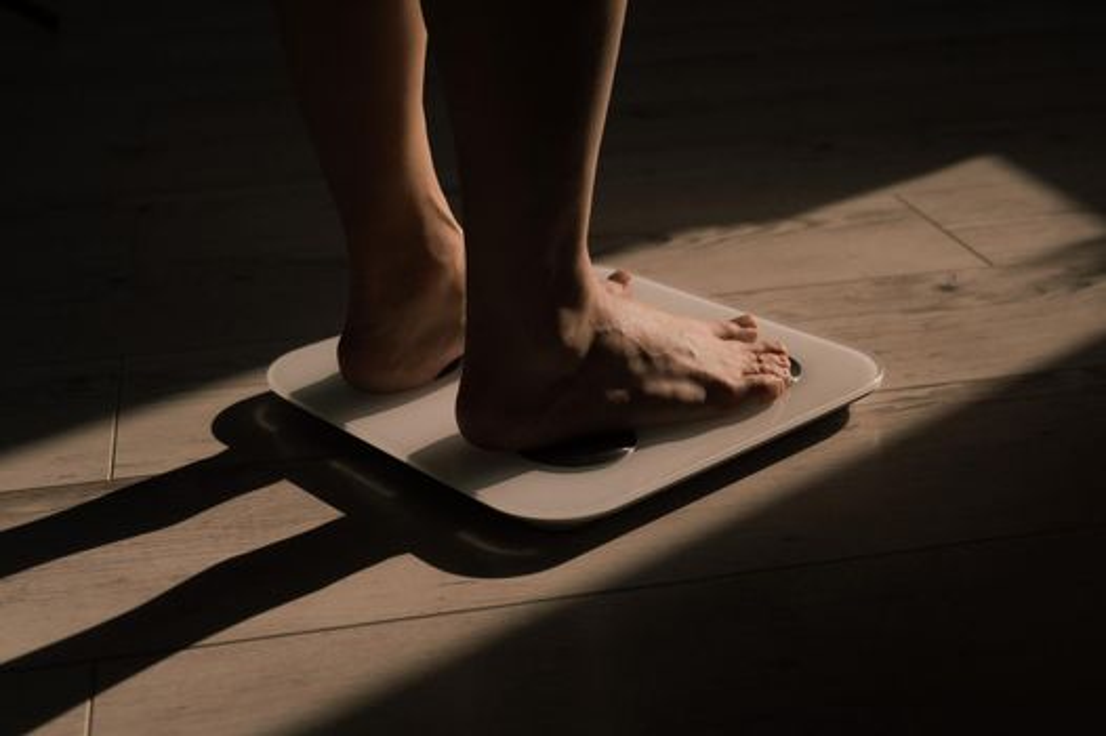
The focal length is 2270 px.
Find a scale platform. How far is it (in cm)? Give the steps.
Position in the image: (572, 465)
Edge pixels: (278, 394), (879, 381)
Size in the image = √((879 - 278)² + (394 - 381)²) = 601 px
True size ≈ 39.0 cm
Distance = focal length · true size / size in the image = 2270 · 39.0 / 601 = 147.3 cm
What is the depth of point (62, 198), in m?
2.044
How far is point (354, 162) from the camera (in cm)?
145.9
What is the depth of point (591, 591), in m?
1.337
